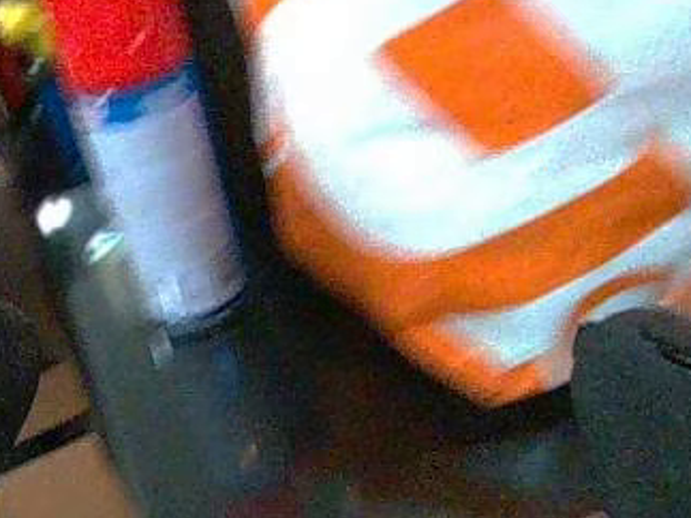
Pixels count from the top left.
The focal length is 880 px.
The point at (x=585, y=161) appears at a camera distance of 0.325 metres.
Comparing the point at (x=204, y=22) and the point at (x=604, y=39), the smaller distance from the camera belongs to the point at (x=604, y=39).
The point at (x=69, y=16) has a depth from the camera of 0.350 metres.
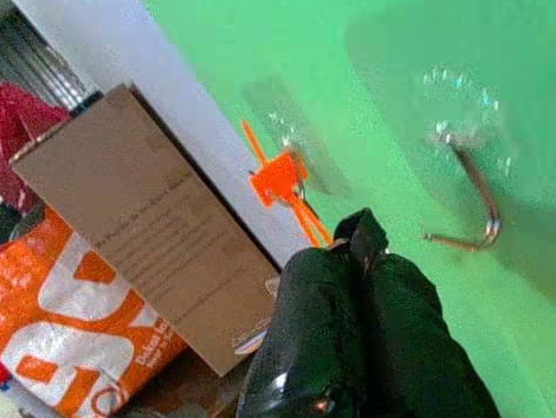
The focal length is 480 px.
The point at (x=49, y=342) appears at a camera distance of 0.752 metres.
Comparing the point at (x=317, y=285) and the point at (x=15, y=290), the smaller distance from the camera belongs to the point at (x=317, y=285).
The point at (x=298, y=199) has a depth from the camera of 0.199 metres.
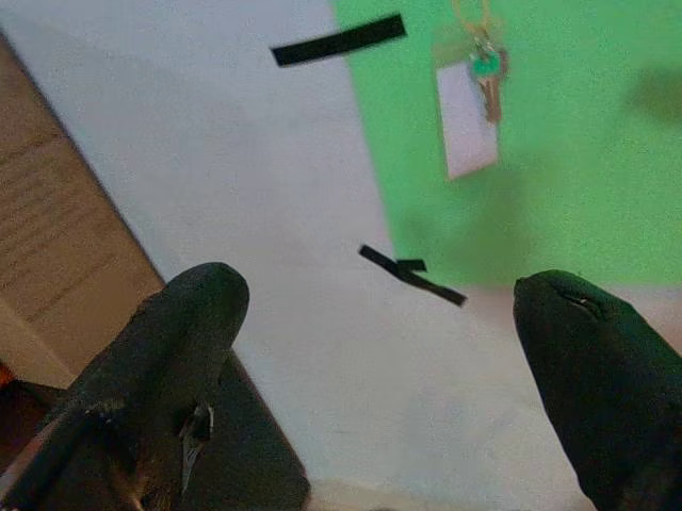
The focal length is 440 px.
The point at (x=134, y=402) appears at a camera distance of 0.058 metres.
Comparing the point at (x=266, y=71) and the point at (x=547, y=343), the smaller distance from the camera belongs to the point at (x=547, y=343).
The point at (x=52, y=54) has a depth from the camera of 0.442 metres.
